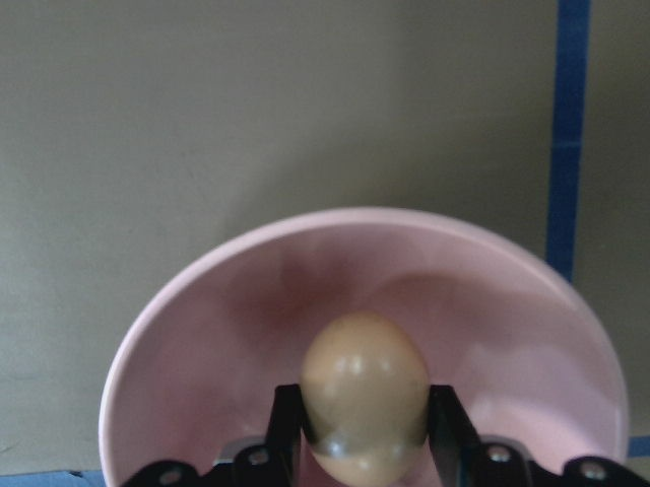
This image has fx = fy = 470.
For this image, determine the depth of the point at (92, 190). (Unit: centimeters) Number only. 15.7
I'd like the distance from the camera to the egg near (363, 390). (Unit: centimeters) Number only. 13.6
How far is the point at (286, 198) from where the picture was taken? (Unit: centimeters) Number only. 15.5
